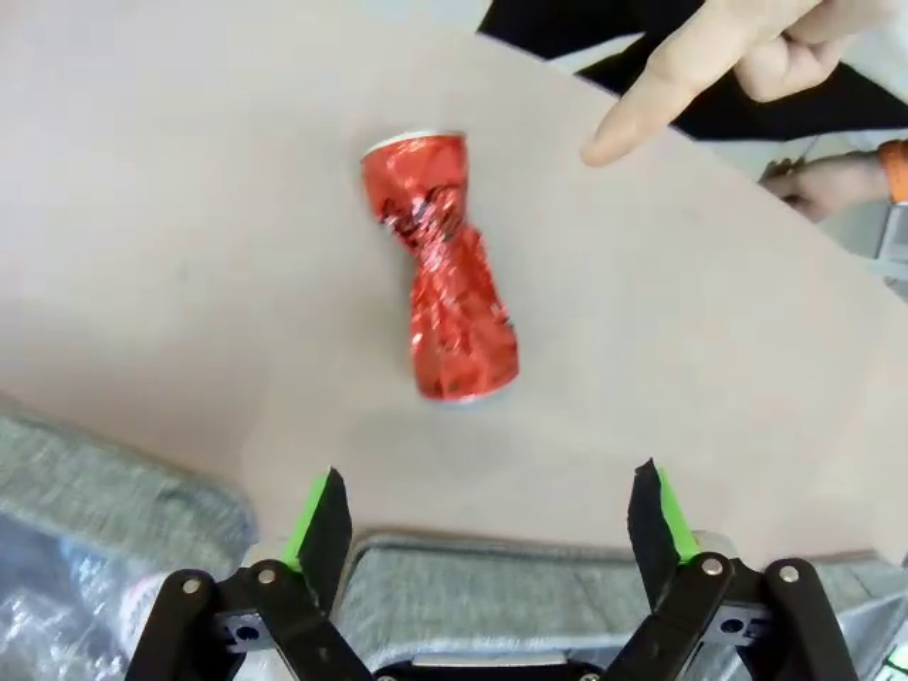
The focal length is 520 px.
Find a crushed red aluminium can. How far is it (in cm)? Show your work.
Pixel: (414, 173)
Endpoints: (407, 135), (475, 397)
Size in the image = sqrt((475 - 407)**2 + (397 - 135)**2) = 271 px
Real size ~ 11.9 cm
Depth = focal length * real size / size in the image = 520 * 11.9 / 271 = 22.8 cm
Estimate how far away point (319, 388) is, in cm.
27.0
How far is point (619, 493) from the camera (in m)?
0.326
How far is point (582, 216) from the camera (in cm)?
28.2
